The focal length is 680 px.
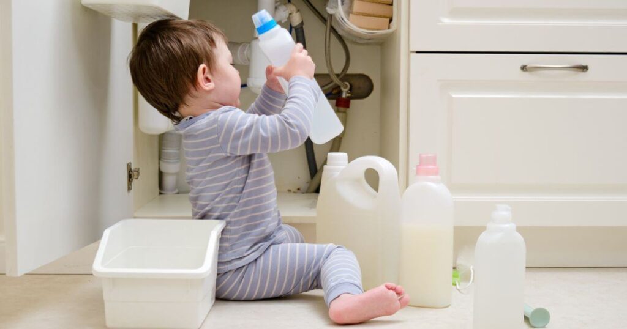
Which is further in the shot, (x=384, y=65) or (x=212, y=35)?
(x=384, y=65)

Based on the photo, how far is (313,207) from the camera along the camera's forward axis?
1.68 meters

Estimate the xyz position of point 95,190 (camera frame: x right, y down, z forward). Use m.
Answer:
(-0.40, 0.05, 1.25)

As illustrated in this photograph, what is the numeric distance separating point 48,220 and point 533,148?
992 mm

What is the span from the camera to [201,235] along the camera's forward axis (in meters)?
1.17

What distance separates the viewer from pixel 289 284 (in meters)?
1.21

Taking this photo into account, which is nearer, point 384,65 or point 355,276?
point 355,276

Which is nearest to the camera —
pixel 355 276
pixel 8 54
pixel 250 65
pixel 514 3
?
pixel 8 54

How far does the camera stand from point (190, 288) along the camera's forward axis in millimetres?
1027

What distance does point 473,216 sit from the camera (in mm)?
1468

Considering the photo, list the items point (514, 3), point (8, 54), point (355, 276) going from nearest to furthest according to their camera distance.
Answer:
point (8, 54) < point (355, 276) < point (514, 3)

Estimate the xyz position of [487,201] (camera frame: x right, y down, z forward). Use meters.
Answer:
(0.38, 0.08, 1.47)

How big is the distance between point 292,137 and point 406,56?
45 centimetres

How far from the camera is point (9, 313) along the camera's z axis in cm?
114

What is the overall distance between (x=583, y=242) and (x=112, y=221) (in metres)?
1.03

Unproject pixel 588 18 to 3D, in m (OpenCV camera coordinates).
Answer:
(0.60, -0.32, 1.47)

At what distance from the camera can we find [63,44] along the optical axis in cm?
111

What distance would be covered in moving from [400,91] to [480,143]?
210mm

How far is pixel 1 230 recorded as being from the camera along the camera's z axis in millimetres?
1480

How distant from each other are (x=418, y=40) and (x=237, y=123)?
0.51m

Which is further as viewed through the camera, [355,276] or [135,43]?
[135,43]

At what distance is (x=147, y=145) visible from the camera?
5.75ft

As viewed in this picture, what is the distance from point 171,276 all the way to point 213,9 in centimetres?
114
